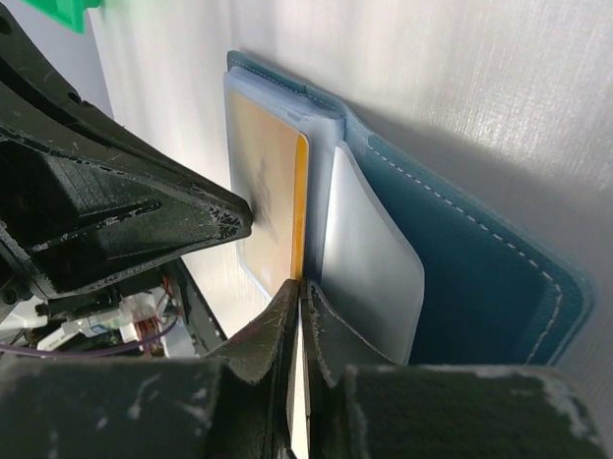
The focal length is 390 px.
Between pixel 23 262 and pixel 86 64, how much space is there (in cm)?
61.6

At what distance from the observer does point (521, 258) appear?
0.252 ft

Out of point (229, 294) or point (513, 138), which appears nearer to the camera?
point (513, 138)

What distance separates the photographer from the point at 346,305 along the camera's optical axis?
12.3 centimetres

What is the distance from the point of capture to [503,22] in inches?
2.72

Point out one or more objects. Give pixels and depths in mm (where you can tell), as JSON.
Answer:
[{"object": "loose clear sleeve", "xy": [375, 261]}, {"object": "blue cover", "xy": [477, 271], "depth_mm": 85}]

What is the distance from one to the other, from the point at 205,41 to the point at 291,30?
3.52 inches

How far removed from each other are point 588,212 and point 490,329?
35 millimetres

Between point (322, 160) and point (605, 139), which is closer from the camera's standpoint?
point (605, 139)

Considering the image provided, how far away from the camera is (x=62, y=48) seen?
0.603 meters

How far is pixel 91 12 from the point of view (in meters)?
0.540

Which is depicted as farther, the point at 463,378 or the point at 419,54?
the point at 419,54

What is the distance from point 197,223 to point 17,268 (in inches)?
2.68

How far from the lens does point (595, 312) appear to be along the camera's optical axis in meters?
0.068

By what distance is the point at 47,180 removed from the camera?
0.139 metres

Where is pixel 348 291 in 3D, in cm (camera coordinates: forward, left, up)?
(12.0, -1.3, -1.9)

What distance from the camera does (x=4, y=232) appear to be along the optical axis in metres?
0.133

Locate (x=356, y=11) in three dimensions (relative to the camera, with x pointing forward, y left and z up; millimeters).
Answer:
(100, -13, 57)
